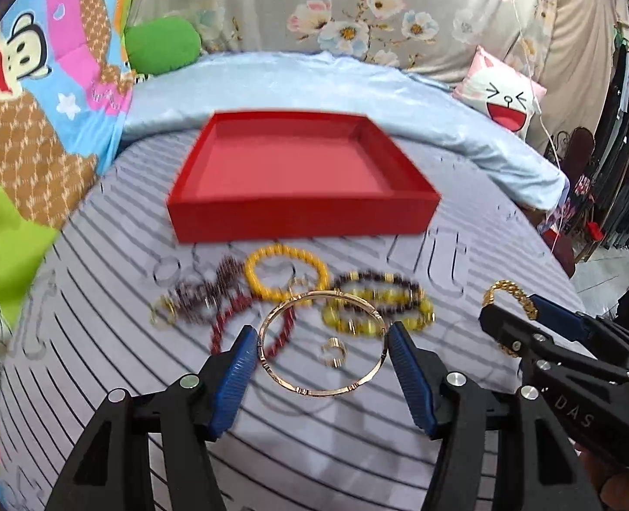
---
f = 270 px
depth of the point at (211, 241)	22.1 cm
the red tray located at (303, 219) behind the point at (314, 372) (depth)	5.8 cm
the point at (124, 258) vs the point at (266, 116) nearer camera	the point at (124, 258)
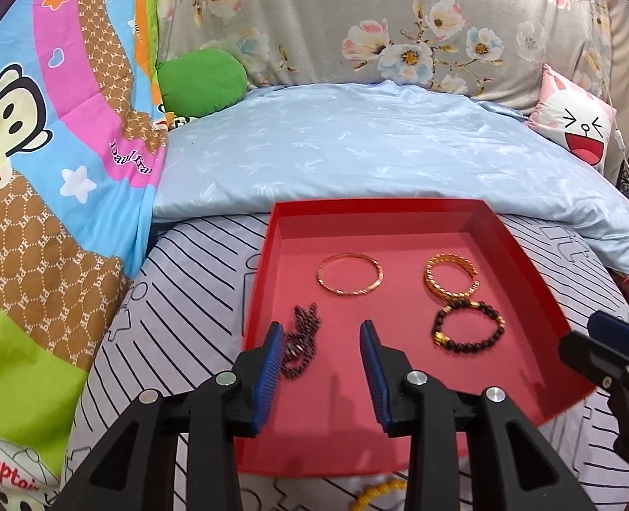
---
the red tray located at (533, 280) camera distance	17.7 cm
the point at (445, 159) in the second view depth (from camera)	37.9 cm
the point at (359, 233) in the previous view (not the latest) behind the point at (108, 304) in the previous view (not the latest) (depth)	7.4 cm
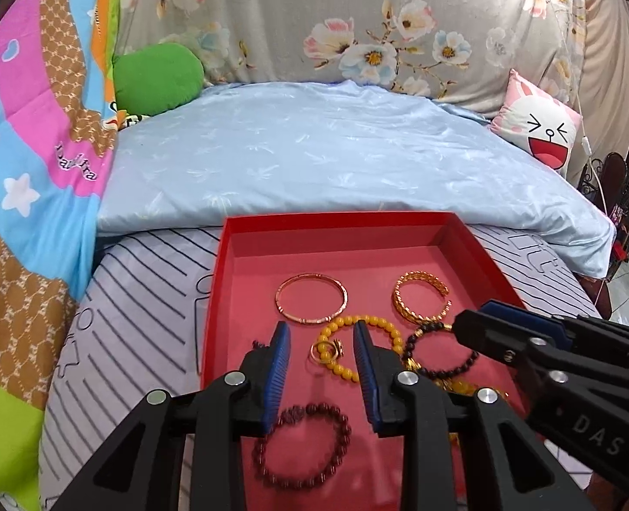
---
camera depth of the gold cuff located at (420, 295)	23.7 cm
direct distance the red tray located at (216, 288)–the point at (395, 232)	18.5 cm
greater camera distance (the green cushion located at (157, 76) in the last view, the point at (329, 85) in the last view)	the point at (329, 85) in the last view
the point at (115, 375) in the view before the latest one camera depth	17.5 cm
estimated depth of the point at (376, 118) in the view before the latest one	54.7 cm
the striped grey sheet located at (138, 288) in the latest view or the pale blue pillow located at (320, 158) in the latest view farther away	the pale blue pillow
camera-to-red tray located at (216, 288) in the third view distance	17.8 cm
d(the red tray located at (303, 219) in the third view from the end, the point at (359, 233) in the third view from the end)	5.6 cm
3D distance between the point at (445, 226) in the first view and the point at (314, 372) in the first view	22.1 cm
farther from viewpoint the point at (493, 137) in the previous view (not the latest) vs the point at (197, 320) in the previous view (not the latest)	the point at (493, 137) in the previous view (not the latest)
